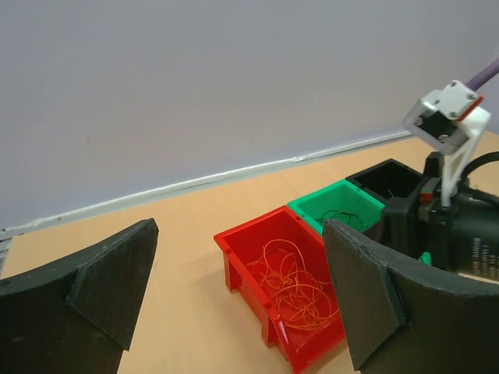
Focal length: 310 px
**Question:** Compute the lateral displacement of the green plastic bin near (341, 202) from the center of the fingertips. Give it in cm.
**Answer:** right: 15.5 centimeters

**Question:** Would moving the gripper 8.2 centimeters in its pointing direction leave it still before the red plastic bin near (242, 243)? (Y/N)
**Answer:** Y

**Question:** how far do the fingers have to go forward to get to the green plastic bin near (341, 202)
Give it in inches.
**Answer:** 8.7 inches

